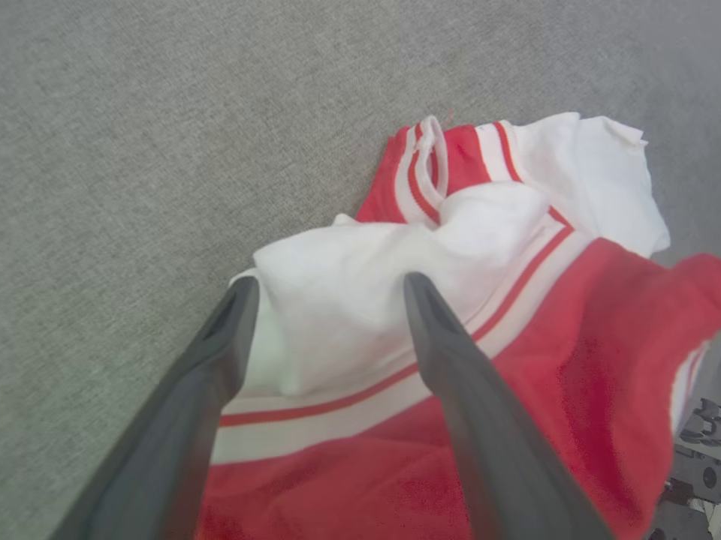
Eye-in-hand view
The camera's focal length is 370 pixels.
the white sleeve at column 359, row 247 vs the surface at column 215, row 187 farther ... the surface at column 215, row 187
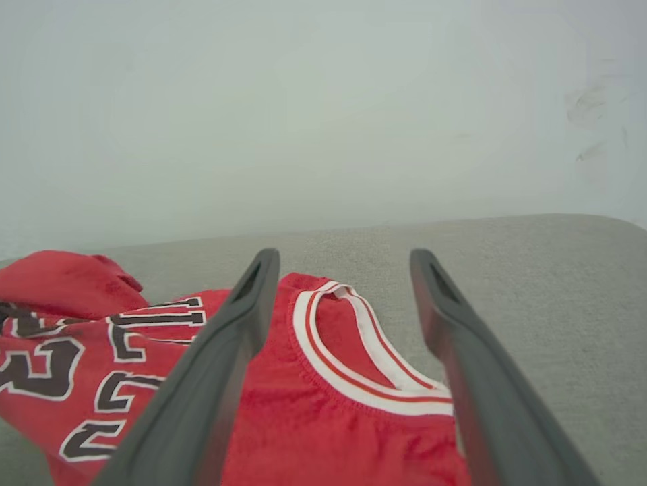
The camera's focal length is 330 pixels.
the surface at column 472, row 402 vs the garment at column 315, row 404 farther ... the garment at column 315, row 404
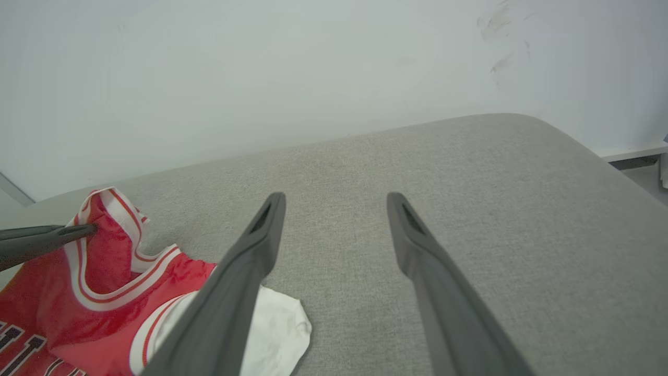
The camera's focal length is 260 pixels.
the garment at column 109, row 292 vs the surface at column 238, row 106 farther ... the surface at column 238, row 106
